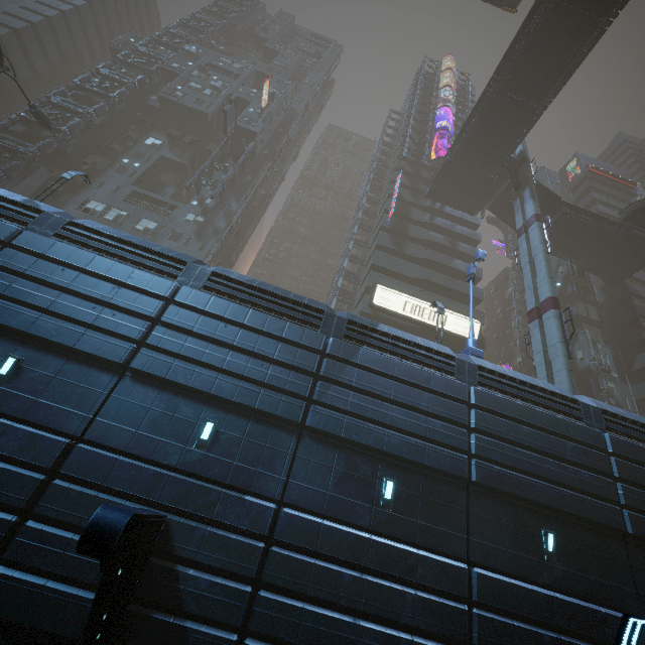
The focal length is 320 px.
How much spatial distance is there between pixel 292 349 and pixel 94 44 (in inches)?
2882

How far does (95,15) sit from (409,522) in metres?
80.5

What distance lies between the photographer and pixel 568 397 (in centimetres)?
1429

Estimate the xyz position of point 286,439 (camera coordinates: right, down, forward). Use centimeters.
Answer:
(-116, 379, 1042)

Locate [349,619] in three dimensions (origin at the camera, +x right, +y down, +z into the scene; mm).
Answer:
(690, 7672, 8336)

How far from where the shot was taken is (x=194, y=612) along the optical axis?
304 inches

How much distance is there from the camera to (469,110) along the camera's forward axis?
50594 millimetres

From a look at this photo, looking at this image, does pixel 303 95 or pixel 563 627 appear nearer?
pixel 563 627

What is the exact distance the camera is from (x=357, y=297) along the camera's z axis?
33500 millimetres

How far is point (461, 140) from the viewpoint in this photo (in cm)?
3272

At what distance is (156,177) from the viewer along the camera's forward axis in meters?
36.6

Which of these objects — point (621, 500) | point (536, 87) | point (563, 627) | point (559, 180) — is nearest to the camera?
point (563, 627)

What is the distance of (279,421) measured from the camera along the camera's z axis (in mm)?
10656

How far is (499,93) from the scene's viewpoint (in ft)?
94.0

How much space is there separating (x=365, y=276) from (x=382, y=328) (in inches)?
783

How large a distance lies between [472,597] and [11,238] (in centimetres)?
1916

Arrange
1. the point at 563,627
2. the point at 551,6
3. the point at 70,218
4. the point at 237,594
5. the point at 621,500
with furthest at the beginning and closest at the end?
the point at 551,6
the point at 70,218
the point at 621,500
the point at 563,627
the point at 237,594

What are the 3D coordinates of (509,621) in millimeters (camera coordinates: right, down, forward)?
(5290, 8455, 9125)

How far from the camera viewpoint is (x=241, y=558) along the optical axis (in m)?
8.44

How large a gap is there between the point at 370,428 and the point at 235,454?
4.47 meters

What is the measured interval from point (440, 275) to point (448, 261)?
2634 millimetres

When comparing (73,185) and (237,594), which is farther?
(73,185)

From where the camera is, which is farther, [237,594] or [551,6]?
[551,6]
